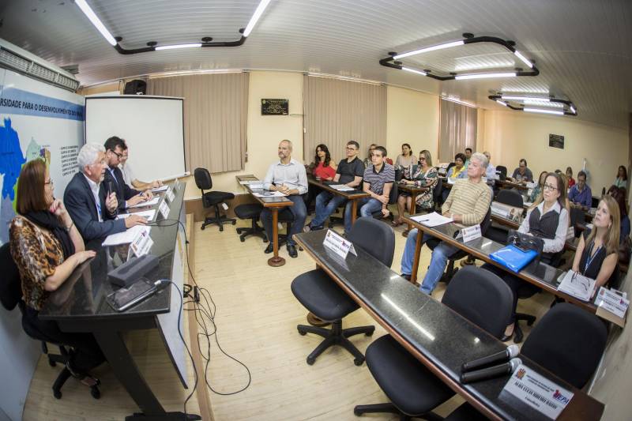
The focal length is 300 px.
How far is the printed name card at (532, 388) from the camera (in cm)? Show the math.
Edge pixels: (508, 379), (563, 410)
Actual size ≈ 22.7 cm
Size in the image = √((563 - 508)² + (410 - 379)²) = 63 px
Distance from the camera = focal length × actual size / size in the image = 300 × 22.7 / 63 = 108.1 cm
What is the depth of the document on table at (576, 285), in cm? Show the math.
Edge pixels: (561, 279), (594, 293)
Actual size ≈ 22.6 cm
Size in the image = √((594 - 561)² + (293 - 279)²) = 36 px
Distance from the camera = focal length × actual size / size in the image = 300 × 22.6 / 36 = 188.3 cm
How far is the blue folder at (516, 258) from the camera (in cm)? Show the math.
Edge pixels: (491, 253), (529, 262)
Actual size ≈ 29.9 cm
Size in the image = √((529 - 491)² + (262 - 253)²) = 39 px
Distance from the camera = focal length × actual size / size in the image = 300 × 29.9 / 39 = 230.0 cm
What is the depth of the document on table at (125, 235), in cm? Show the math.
Edge pixels: (101, 245), (150, 227)
Actual size ≈ 37.7 cm
Size in the image = √((150 - 101)² + (245 - 227)²) = 52 px
Distance from the camera = focal length × actual size / size in the image = 300 × 37.7 / 52 = 217.5 cm
